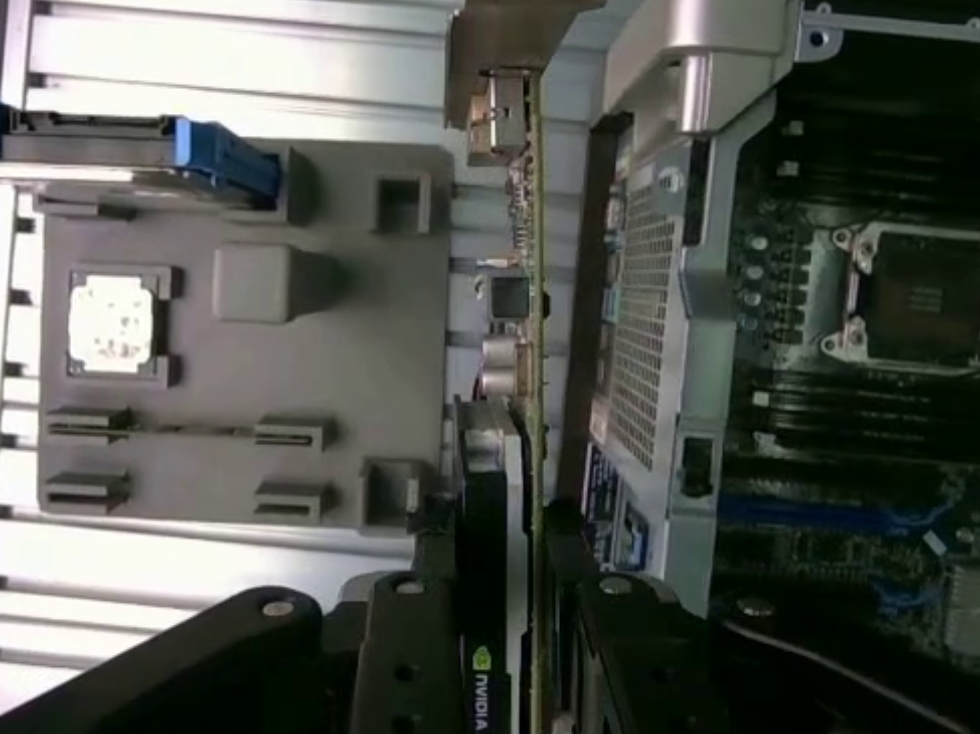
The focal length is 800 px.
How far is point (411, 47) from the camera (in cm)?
43.2
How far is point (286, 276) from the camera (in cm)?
28.8
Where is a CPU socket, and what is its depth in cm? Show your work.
Location: (926, 292)
Opposite edges: (913, 371), (926, 225)
Size in the image = sqrt((926 - 913)^2 + (371 - 225)^2) = 147 px
Physical size ≈ 7.6 cm
Depth = focal length * physical size / size in the image = 800 * 7.6 / 147 = 41.4 cm
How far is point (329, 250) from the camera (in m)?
0.429
